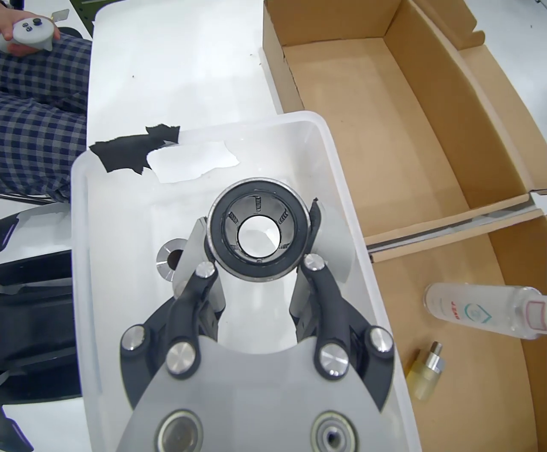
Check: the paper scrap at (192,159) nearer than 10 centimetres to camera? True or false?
False

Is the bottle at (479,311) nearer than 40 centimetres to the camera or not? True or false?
True

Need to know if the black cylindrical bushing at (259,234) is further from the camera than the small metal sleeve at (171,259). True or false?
True

